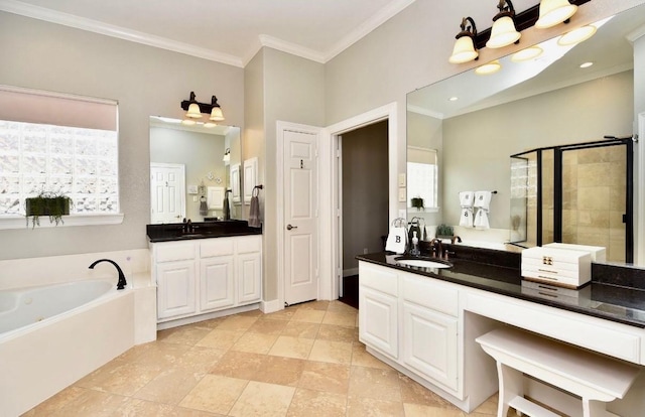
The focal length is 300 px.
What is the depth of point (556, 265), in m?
1.563
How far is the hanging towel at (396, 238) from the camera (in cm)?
245.9
